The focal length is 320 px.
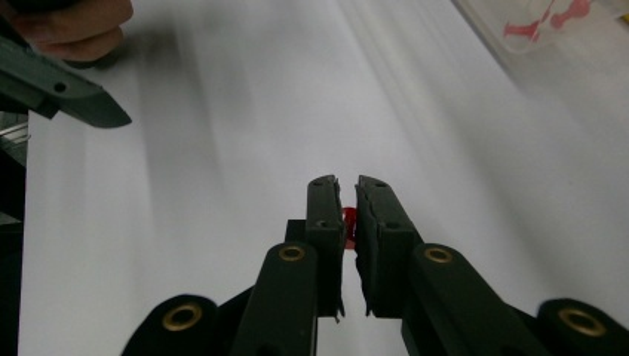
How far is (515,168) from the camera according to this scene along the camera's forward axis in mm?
154

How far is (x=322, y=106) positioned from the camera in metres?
0.186

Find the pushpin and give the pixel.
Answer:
[350,221]

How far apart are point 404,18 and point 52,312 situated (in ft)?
0.841

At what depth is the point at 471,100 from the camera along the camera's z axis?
173 mm

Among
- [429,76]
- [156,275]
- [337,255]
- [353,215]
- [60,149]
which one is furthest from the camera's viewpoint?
[60,149]

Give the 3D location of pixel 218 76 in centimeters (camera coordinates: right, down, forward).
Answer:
(-6.1, -6.5, 20.8)

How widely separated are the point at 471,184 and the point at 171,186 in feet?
0.516

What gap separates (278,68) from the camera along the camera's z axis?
202 mm

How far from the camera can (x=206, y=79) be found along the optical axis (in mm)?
208

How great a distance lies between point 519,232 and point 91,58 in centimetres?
24.7

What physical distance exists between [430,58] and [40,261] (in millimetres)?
246

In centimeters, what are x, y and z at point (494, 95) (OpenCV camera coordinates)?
(9.7, -4.4, 17.2)

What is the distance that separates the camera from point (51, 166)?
19.9 cm

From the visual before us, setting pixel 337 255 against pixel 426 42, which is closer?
pixel 337 255

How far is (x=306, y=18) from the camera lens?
21.6cm

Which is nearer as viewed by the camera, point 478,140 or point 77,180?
point 478,140

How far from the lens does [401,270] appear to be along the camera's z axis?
73 mm
